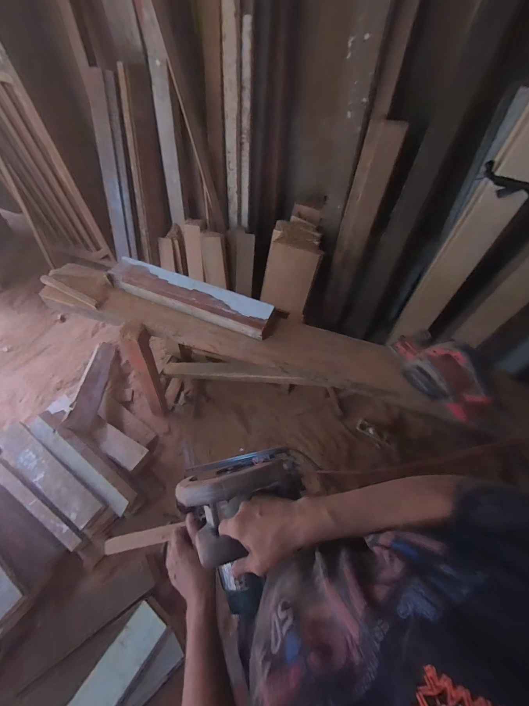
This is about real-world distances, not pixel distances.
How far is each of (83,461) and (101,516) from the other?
0.22 meters

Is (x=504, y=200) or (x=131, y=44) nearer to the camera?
(x=504, y=200)

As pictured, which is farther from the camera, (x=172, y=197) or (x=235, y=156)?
(x=172, y=197)

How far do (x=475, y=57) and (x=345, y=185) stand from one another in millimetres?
440

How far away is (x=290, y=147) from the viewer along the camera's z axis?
1.12 meters

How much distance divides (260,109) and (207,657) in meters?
1.45

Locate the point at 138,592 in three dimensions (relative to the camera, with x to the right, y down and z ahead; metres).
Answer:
(-0.448, 0.849, 1.008)

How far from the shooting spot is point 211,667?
39.5 centimetres

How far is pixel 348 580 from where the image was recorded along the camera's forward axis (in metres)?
0.28

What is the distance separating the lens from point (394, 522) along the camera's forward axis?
349 millimetres

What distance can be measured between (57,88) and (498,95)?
149.4 cm

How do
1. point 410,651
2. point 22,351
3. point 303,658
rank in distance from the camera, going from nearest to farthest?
1. point 410,651
2. point 303,658
3. point 22,351

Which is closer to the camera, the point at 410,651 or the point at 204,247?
the point at 410,651

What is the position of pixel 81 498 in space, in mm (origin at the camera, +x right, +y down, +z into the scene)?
(-698, 554, 1087)

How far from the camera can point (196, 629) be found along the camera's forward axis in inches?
16.49

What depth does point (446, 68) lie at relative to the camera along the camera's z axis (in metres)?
0.80

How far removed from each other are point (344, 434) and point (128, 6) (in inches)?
69.86

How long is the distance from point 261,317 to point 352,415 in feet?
2.73

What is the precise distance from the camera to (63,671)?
91.6 centimetres

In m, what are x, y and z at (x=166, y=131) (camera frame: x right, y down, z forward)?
(-0.361, -0.819, 1.051)

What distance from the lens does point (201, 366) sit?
1236 millimetres

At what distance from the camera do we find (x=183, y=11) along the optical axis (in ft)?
2.78

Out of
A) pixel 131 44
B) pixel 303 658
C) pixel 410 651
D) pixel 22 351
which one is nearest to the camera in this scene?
pixel 410 651
